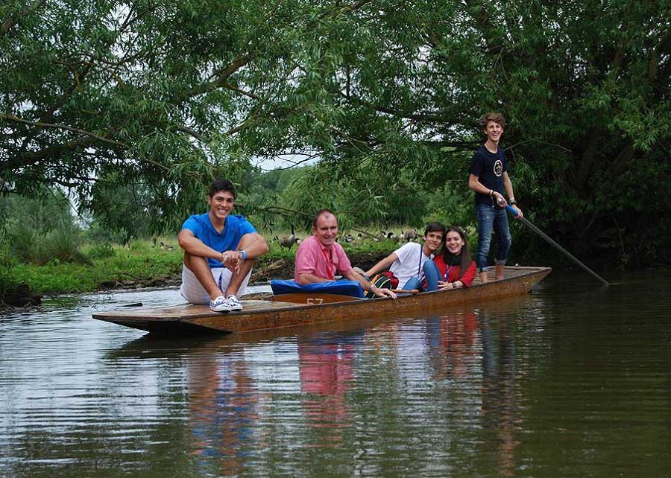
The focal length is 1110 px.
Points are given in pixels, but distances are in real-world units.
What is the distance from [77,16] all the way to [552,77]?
810cm

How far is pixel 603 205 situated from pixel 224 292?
34.4ft

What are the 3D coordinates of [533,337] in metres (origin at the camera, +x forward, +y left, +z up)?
(8.18, -1.46, -0.73)

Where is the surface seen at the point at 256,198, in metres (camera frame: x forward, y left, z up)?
(13.32, 0.96, 0.49)

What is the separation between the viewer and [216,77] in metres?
13.6

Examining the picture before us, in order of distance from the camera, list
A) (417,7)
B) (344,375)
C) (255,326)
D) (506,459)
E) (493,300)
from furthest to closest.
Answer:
(417,7) → (493,300) → (255,326) → (344,375) → (506,459)

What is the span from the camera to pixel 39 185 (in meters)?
13.1

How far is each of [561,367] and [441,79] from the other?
1168 cm

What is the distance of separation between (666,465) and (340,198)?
943 centimetres

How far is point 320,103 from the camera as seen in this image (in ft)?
40.5

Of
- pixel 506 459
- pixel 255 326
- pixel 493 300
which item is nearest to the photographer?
pixel 506 459

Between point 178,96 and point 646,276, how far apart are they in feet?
24.4

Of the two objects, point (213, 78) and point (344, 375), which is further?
point (213, 78)

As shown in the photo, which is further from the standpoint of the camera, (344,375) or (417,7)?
(417,7)

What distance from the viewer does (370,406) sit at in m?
5.24

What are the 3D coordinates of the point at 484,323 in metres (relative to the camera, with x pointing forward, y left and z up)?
(9.48, -1.28, -0.73)

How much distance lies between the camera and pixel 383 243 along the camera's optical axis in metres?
23.9

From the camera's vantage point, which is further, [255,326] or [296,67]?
[296,67]

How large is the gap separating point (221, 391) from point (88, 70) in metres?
7.58

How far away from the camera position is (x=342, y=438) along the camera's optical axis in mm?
4539

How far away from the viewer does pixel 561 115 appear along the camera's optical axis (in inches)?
671

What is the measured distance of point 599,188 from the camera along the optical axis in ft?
58.9

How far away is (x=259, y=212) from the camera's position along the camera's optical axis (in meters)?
13.1
